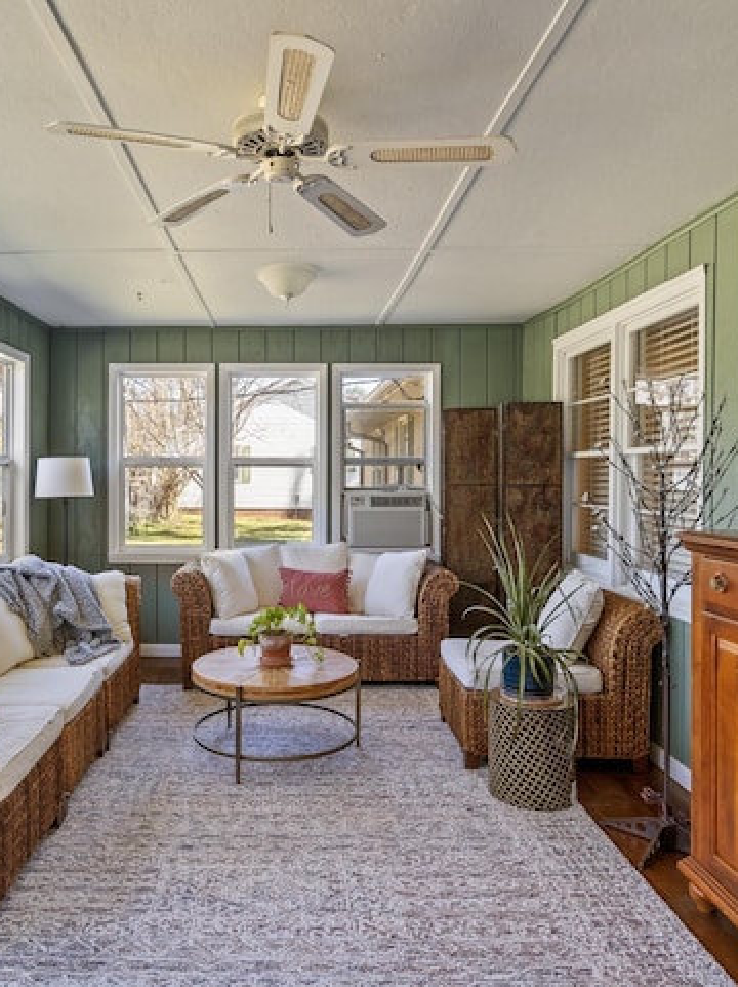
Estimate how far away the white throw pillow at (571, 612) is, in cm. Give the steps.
Edges: (591, 577), (553, 648)
Actual size ≈ 37.9 cm
Apparent size = √((591 − 553)² + (648 − 577)²) = 81 px
Focal length ≈ 710 px
Distance from the camera = focal length × actual size / apparent size = 710 × 37.9 / 81 = 332.2 cm
